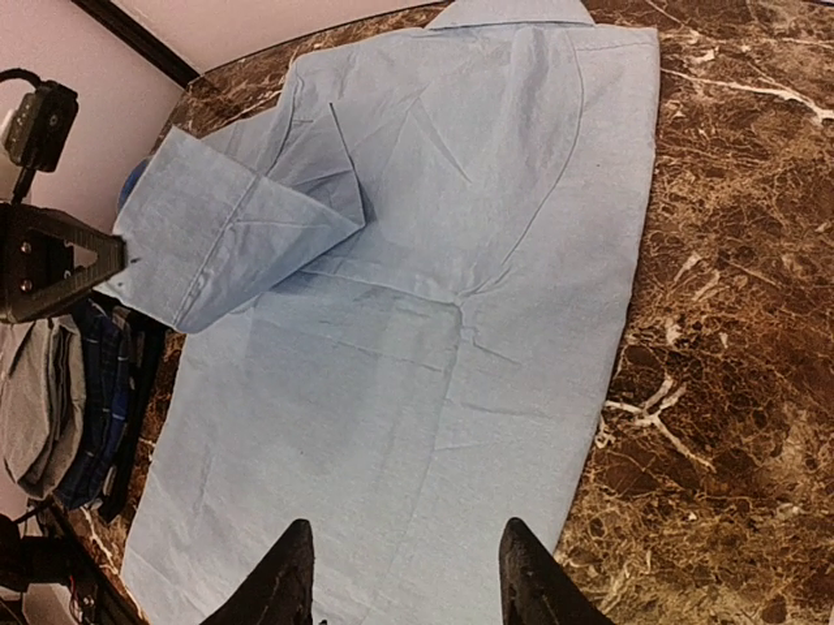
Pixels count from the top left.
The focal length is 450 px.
The left/right displacement of the blue cloth seen at [106, 345] relative to the tool tip is 28 cm to the left.
Counting only the direction the gripper points, the blue cloth seen at [106, 345] is ahead of the jaw tips by 25 cm.
